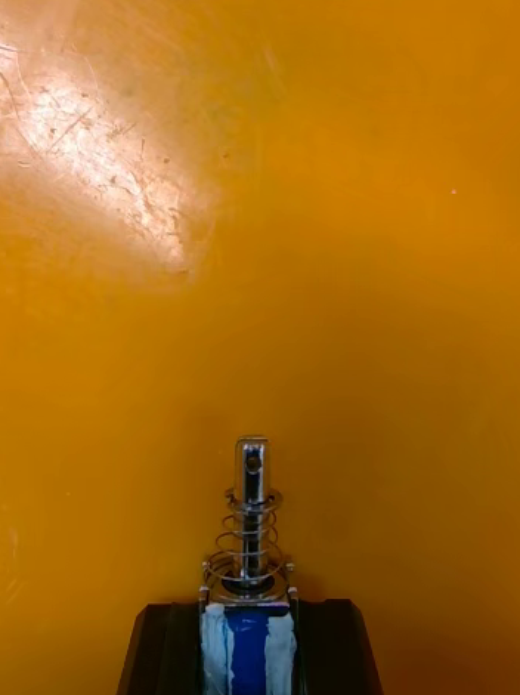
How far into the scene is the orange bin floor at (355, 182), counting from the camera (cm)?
10 cm.
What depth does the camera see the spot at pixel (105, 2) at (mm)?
89 mm.
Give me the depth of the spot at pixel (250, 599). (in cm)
9 cm.
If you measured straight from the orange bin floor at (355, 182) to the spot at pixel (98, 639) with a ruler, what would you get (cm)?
9 cm.
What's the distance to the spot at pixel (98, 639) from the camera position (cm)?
10 cm.
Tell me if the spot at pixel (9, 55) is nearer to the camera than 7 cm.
No.
